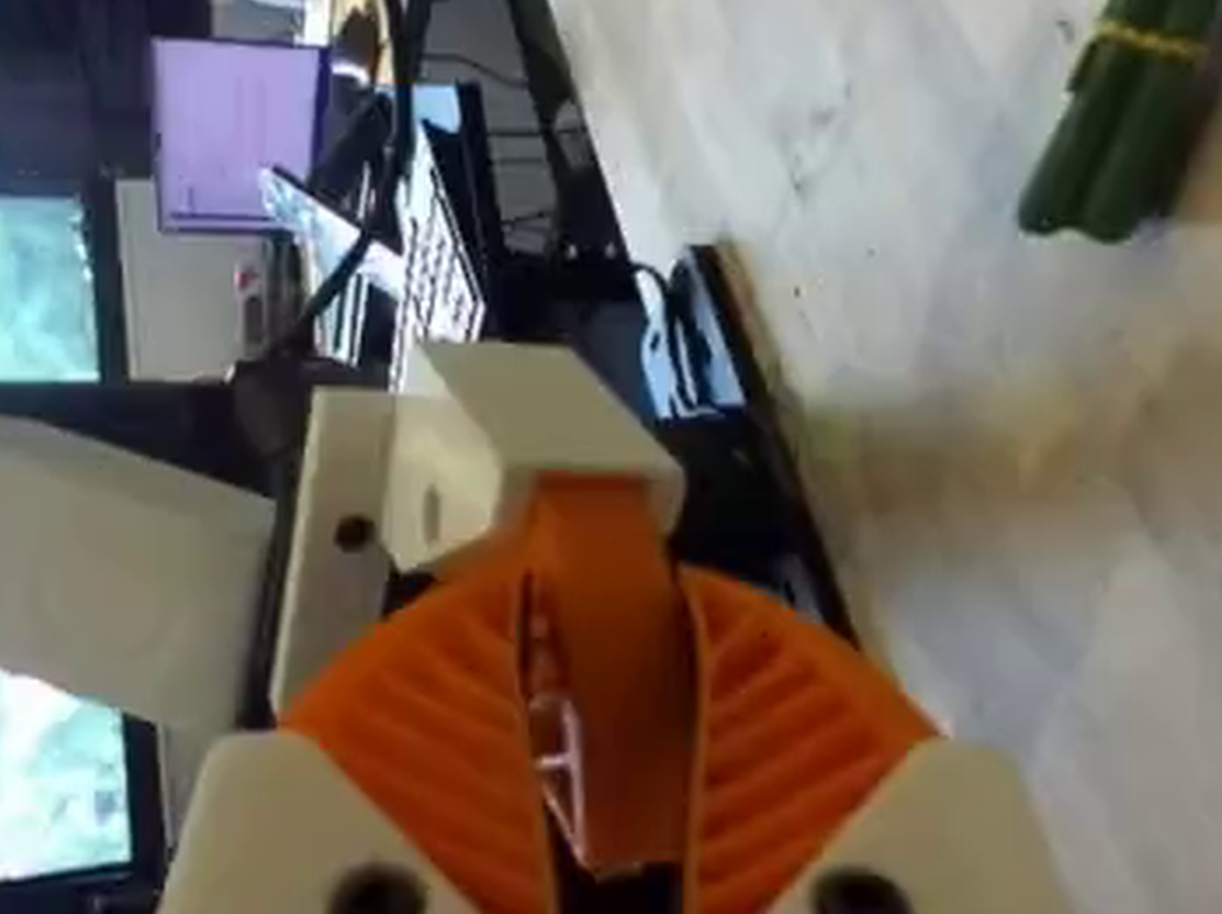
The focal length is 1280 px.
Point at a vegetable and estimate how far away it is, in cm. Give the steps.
Pixel: (1146, 106)
Edges: (1074, 72), (1207, 126)
Apparent size = √((1207 - 1074)² + (126 - 72)²) = 144 px
True size ≈ 3.0 cm
Distance = focal length · true size / apparent size = 1280 · 3.0 / 144 = 26.7 cm
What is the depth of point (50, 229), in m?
3.284
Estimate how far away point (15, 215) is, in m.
3.273
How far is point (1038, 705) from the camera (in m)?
0.330
